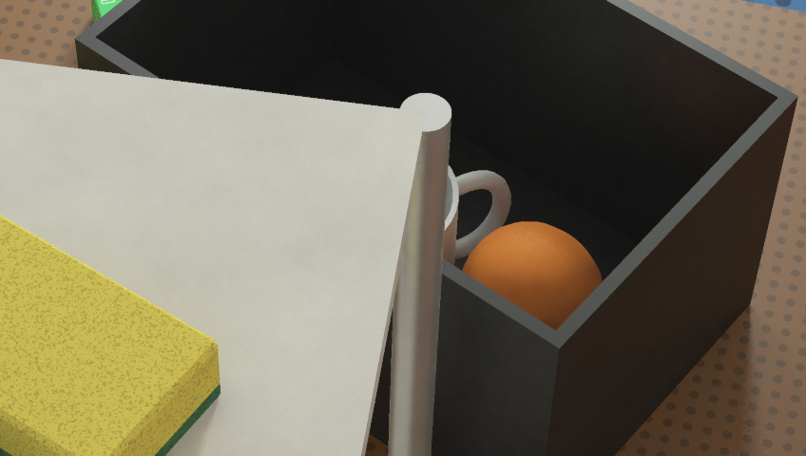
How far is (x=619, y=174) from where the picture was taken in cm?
128.1

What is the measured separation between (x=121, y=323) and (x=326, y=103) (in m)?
0.16

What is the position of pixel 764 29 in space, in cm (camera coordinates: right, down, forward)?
(21.9, -12.0, 142.1)

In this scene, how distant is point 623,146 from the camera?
4.143 feet

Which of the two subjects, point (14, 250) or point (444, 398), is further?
point (444, 398)

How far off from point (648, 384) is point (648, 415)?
0.04 metres

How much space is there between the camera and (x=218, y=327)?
0.88m

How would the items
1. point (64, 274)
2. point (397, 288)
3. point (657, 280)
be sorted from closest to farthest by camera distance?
point (64, 274), point (397, 288), point (657, 280)

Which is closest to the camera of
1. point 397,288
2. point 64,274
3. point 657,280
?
point 64,274

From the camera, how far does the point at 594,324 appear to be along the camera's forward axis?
108.0cm

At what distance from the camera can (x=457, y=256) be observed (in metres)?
1.27

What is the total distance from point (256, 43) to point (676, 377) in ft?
0.98

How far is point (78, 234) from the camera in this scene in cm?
90.7

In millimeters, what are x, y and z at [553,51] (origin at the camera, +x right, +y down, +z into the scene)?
(80, -94, 1250)

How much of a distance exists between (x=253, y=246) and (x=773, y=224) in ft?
1.63

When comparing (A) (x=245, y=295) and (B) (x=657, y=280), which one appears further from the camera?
(B) (x=657, y=280)

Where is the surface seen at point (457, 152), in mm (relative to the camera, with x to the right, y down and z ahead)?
(31, -44, 1349)

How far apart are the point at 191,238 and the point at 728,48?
23.07 inches

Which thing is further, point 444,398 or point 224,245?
point 444,398

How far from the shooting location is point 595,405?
3.767ft

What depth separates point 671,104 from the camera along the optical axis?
121.3cm

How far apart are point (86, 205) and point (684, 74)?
1.280 feet

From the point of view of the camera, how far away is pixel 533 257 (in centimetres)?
118.2
